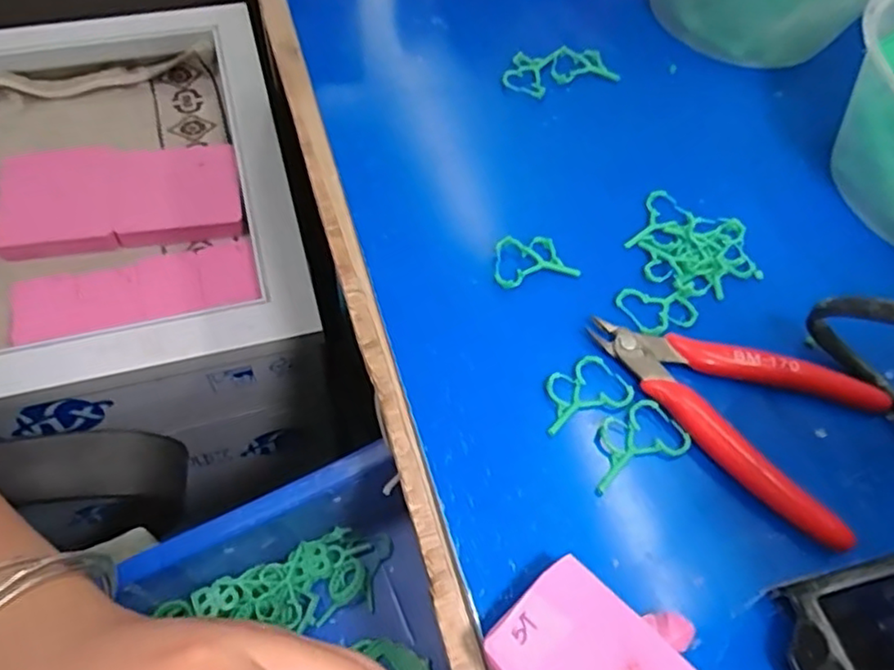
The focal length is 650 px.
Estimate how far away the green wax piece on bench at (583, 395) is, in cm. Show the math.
Edges: (548, 426), (634, 394)
Physical size ≈ 3.9 cm
Size in pixels = √((634 − 548)² + (426 − 394)²) = 92 px
Distance from the camera = focal length × physical size / size in pixels = 650 × 3.9 / 92 = 27.6 cm
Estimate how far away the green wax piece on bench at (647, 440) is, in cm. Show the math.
Edges: (595, 487), (690, 441)
Physical size ≈ 4.2 cm
Size in pixels = √((690 − 595)² + (487 − 441)²) = 106 px
Distance from the camera = focal length × physical size / size in pixels = 650 × 4.2 / 106 = 25.8 cm
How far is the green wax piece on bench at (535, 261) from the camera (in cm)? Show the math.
Edges: (496, 283), (577, 268)
Physical size ≈ 3.9 cm
Size in pixels = √((577 − 496)² + (283 − 268)²) = 82 px
Distance from the camera = focal length × physical size / size in pixels = 650 × 3.9 / 82 = 30.9 cm
